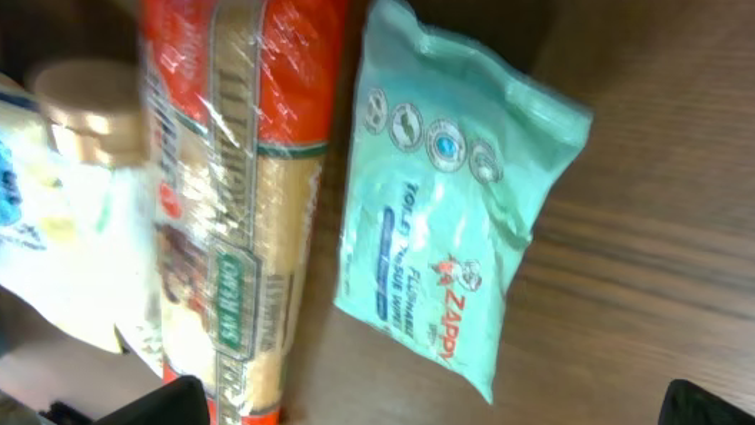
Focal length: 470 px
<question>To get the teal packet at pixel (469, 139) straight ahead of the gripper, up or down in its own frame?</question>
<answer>up</answer>
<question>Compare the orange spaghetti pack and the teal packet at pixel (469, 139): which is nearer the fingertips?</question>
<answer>the teal packet</answer>
